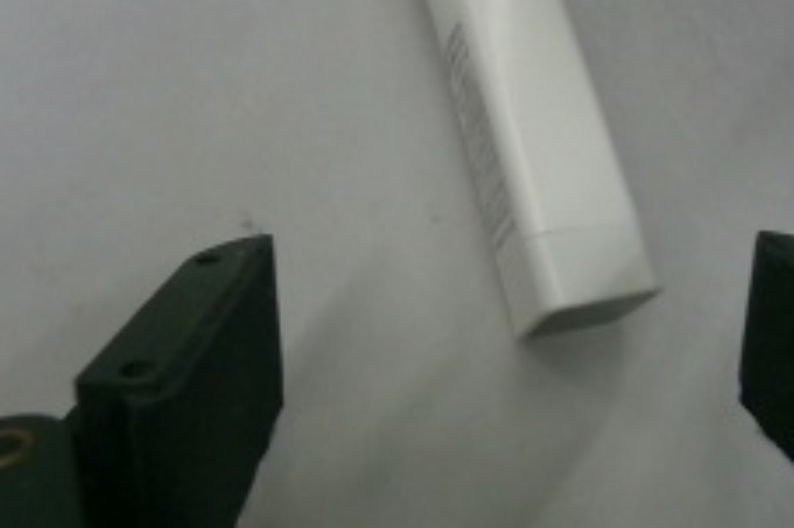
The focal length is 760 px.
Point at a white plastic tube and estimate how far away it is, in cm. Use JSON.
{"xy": [540, 148], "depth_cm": 11.9}
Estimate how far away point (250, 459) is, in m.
0.08
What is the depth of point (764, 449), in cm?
12.8
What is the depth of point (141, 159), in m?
0.13
